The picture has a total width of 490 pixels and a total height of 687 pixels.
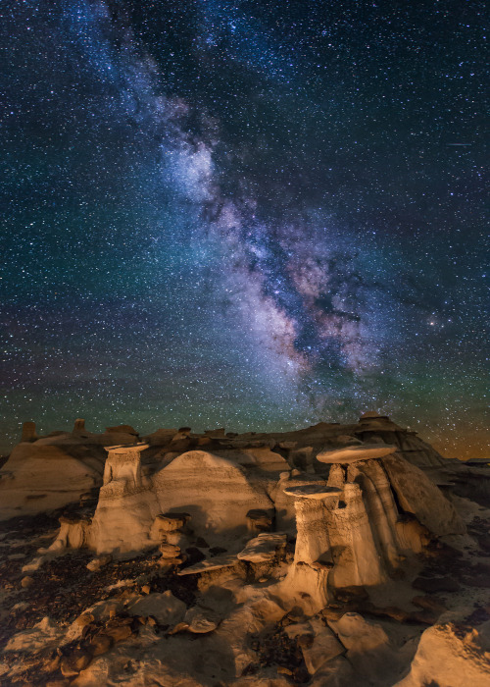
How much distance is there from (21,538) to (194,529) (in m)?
9.93

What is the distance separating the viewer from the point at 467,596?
11383 mm

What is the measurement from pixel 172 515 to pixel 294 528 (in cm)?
525

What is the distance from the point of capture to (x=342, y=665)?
8336 millimetres

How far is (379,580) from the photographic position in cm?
1228

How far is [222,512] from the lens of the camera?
1712cm

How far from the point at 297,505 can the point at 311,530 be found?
81cm

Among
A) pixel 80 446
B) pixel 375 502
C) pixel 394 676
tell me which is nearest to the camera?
pixel 394 676

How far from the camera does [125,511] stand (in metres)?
16.3

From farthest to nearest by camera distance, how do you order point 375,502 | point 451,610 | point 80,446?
point 80,446 > point 375,502 > point 451,610

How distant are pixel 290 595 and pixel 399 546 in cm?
550

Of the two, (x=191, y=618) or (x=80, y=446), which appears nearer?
(x=191, y=618)

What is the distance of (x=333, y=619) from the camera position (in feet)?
32.8

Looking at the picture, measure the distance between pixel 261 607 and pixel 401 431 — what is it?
25.9 metres

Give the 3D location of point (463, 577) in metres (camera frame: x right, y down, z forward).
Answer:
(7.34, 7.87, 12.77)

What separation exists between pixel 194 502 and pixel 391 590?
898cm

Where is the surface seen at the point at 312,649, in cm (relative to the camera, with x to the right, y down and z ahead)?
(162, 738, 918)

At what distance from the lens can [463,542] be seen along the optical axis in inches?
632

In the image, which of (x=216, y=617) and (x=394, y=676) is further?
(x=216, y=617)

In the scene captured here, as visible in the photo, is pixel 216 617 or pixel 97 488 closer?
pixel 216 617

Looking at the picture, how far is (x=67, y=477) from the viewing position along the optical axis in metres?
25.8

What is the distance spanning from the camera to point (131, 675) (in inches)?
343

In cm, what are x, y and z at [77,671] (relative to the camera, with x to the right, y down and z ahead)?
(-393, 771, 892)
